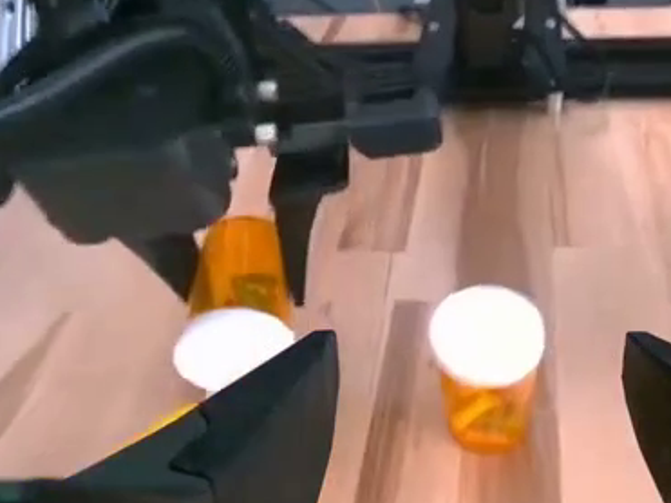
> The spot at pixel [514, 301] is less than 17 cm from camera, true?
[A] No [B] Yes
A
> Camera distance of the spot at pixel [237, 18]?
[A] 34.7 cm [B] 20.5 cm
B
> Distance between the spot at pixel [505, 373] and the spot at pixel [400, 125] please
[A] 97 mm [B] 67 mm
A
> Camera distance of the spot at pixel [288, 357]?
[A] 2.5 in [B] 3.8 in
B
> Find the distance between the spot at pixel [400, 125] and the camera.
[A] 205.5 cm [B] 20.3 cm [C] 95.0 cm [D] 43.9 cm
B
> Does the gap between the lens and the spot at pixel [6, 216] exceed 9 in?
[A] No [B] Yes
B
